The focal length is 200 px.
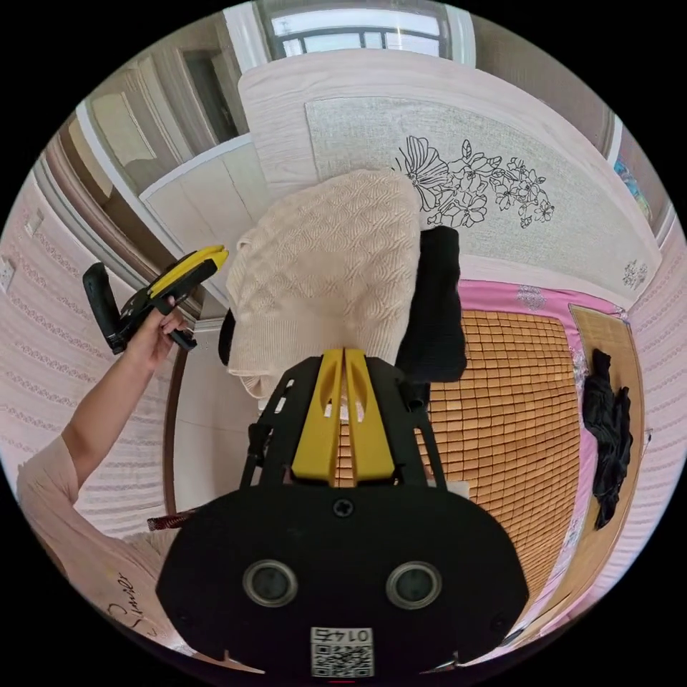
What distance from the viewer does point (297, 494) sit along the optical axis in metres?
0.047

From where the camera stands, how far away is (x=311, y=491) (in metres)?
0.048

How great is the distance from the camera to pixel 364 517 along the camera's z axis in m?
0.042
